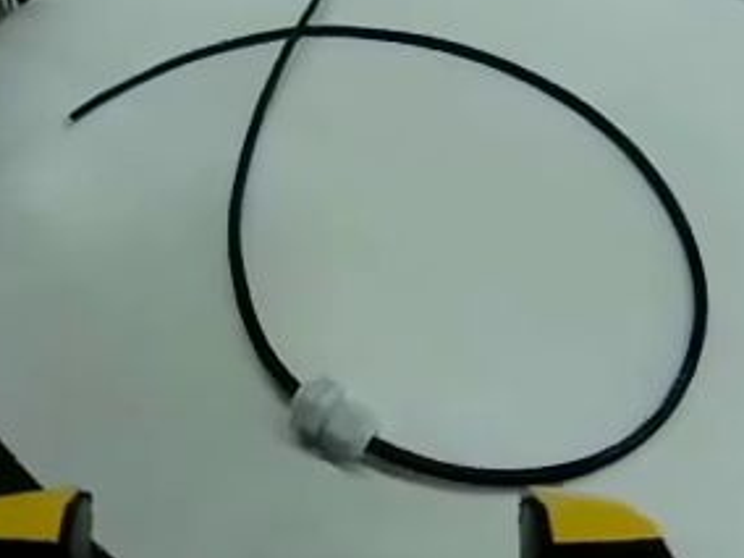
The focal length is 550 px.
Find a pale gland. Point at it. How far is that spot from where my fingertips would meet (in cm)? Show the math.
Where the fingertips would meet: at (327, 505), depth: about 12.5 cm
Pale gland: at (331, 417), depth: about 19.2 cm
Ahead = object depth - fingertip depth = 19.2 - 12.5 = 6.7 cm
Right of the fingertips: about 0.3 cm
Down from the fingertips: about -0.3 cm
Distance = sqrt(ahead^2 + right^2 + down^2) = sqrt(6.7^2 + 0.3^2 + (-0.3)^2) = 6.7 cm
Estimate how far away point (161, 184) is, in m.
0.303
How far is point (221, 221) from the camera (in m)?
0.279
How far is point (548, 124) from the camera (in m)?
0.281
